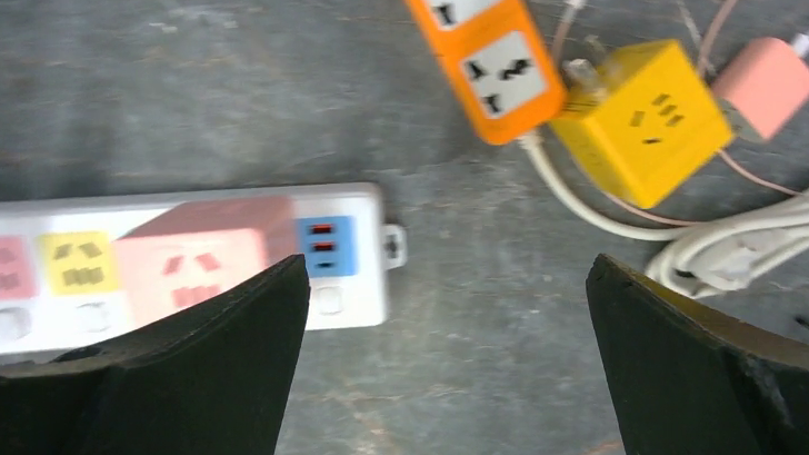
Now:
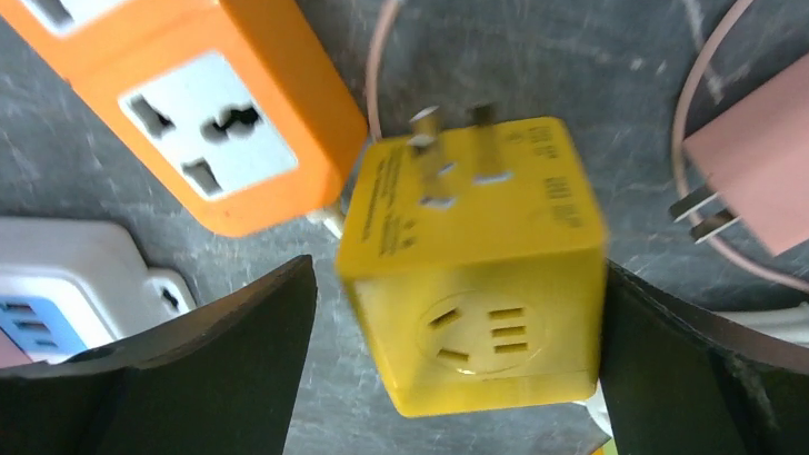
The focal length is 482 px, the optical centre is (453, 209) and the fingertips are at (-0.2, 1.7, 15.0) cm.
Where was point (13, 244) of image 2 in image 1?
[321, 189]
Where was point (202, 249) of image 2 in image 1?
[422, 203]
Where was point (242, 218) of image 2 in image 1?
[508, 129]
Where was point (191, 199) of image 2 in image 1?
[481, 121]
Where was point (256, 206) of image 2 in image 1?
[515, 120]
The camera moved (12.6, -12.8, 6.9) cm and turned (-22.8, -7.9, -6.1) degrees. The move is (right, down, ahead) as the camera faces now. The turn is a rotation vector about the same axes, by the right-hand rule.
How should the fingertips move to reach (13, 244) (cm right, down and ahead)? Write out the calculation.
Same point in image 1: (321, 189)
Lens distortion: small
Without the rotation = (321, 189) rotated by (22.8, 7.9, 6.1) degrees = (395, -26)
Disparity in x = 395 - 13 = 382 px
Pixels from centre = 395 - 453 = -58 px
Depth = (focal length × move right - pixels from centre × move ahead) / disparity = (482 × 12.6 - (-58) × 6.9) / 382 = (6073.2 - (-400.2)) / 382 = 6473.4 / 382 = 16.9 cm
Right of the camera ≈ -15.6 cm
Down from the camera ≈ 1.2 cm
From the fingertips = (right, down, depth) - fingertips = (-15.6, 1.2, 16.9) - (-0.2, 1.7, 15.0) = (-15.4, -0.5, 1.9) cm
Between the fingers? no
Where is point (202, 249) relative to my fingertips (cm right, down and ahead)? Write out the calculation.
Same point in image 1: (422, 203)
Lens distortion: small
Without the rotation = (422, 203) rotated by (22.8, 7.9, 6.1) degrees = (501, -1)
Disparity in x = 501 - 202 = 299 px
Pixels from centre = 501 - 453 = 48 px
Depth = (focal length × move right - pixels from centre × move ahead) / disparity = (482 × 12.6 - 48 × 6.9) / 299 = (6073.2 - 331.2) / 299 = 5742 / 299 = 19.2 cm
Right of the camera = (x - centre x) × depth / focal length = (202 - 453) × 19.2 / 482 = -10.0 cm
Down from the camera = (y - centre y) × depth / focal length = (249 - 209) × 19.2 / 482 = 1.6 cm
From the fingertips = (right, down, depth) - fingertips = (-10.0, 1.6, 19.2) - (-0.2, 1.7, 15.0) = (-9.8, -0.1, 4.2) cm
Between the fingers? no
